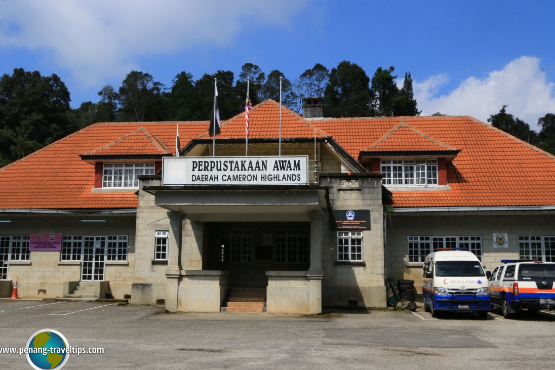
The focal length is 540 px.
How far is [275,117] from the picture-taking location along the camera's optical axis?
24.8 meters

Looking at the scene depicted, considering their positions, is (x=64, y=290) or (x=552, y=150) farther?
(x=552, y=150)

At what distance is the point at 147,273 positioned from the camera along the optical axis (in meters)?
22.5

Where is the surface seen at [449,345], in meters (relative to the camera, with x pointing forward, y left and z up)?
(11.83, -3.79, -3.53)

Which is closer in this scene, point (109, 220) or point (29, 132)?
point (109, 220)

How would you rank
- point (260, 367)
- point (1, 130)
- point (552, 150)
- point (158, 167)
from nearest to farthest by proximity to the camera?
point (260, 367), point (158, 167), point (1, 130), point (552, 150)

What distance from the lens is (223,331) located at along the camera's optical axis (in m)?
14.1

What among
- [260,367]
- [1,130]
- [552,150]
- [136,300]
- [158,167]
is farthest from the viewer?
[552,150]

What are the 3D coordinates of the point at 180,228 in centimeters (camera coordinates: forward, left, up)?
(2025, 365, -162)

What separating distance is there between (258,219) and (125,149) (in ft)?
28.4

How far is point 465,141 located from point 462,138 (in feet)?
0.84

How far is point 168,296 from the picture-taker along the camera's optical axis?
1921 centimetres

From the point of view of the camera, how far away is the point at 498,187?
23887 mm

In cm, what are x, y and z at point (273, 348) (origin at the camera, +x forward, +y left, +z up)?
(1130, 8, -343)

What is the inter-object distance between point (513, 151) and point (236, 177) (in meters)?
15.5

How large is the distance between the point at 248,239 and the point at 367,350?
13.2 m

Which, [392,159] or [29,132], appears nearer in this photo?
[392,159]

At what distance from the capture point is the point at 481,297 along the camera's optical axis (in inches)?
664

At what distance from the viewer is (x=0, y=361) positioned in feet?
32.1

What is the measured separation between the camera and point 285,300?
1865 centimetres

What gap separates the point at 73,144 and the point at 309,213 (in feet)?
54.7

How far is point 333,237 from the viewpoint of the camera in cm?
2156

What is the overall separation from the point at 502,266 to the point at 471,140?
10.6 metres
